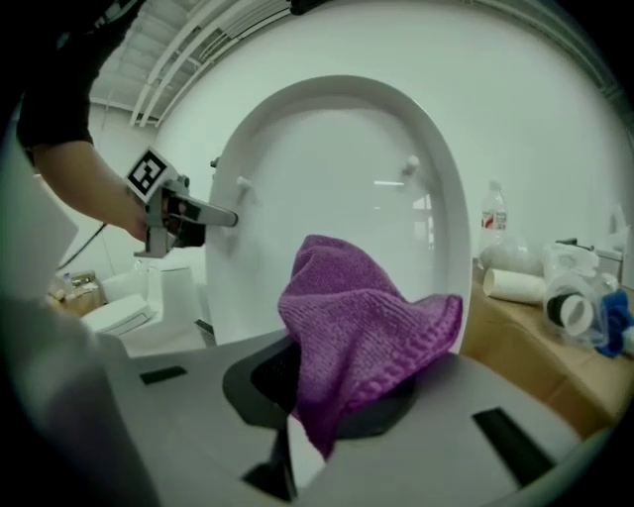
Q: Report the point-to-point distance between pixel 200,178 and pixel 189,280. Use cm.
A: About 61.7 centimetres.
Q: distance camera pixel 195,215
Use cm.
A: About 18.8 centimetres.
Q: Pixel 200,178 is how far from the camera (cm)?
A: About 72.2 centimetres.
